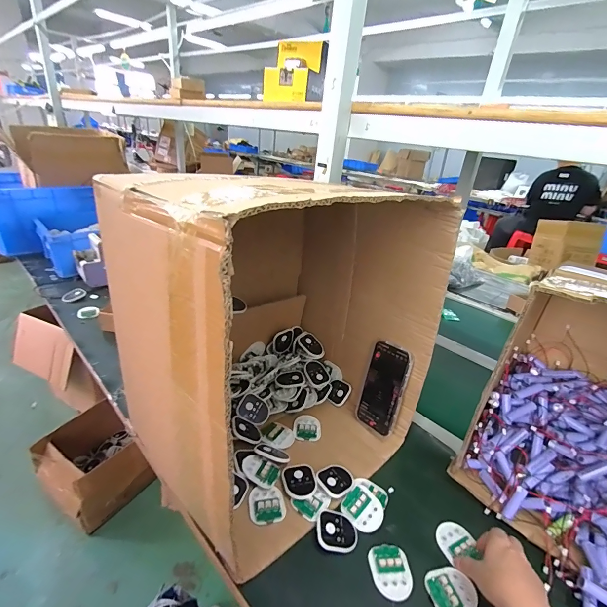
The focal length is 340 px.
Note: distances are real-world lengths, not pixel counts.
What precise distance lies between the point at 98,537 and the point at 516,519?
4.103 ft

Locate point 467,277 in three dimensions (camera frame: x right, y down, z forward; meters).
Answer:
(0.669, -0.108, 1.380)

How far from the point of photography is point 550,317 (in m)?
0.630

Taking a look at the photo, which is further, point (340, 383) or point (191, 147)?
point (191, 147)

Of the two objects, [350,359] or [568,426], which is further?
[350,359]

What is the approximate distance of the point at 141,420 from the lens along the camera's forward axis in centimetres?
58.4

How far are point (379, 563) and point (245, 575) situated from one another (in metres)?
0.169

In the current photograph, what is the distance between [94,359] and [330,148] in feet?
2.238

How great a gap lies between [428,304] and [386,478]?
29.8cm

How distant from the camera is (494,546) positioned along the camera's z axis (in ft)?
1.307

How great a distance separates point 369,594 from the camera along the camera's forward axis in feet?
1.335

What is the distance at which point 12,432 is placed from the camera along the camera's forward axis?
1.527 m

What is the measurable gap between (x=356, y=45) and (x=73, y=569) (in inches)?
61.60

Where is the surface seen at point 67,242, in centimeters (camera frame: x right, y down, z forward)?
(-79.6, -20.5, 113.8)

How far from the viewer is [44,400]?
170.0cm

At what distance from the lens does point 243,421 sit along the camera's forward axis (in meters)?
0.584

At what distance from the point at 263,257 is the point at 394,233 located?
24.9cm

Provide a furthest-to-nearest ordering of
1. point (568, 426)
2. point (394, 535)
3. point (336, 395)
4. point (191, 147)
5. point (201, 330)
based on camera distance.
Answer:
point (191, 147) > point (336, 395) > point (568, 426) > point (394, 535) > point (201, 330)

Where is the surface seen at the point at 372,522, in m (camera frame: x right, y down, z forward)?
(0.098, 0.308, 0.475)

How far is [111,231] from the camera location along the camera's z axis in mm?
452

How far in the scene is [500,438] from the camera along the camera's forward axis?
0.550 meters

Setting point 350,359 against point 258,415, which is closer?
point 258,415

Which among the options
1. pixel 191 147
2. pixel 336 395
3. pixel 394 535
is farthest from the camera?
pixel 191 147
